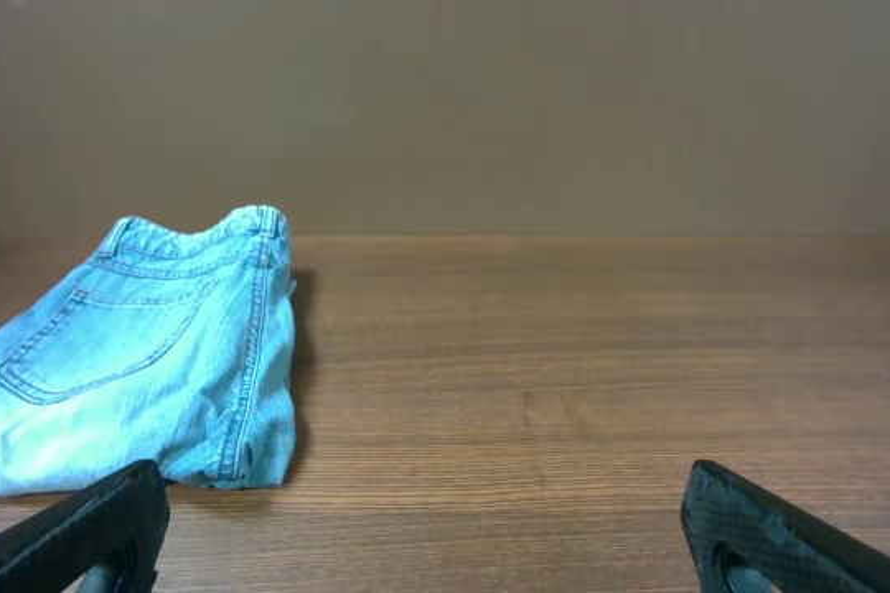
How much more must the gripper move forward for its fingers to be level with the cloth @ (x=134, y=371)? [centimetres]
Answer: Around 21.5 centimetres.
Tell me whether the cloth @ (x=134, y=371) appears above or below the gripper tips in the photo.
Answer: Above.
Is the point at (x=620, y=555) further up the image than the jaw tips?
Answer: No.
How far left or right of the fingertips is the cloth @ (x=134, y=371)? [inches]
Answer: Left by 7.5 inches.
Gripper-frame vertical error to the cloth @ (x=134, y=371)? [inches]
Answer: Down by 4.8 inches.
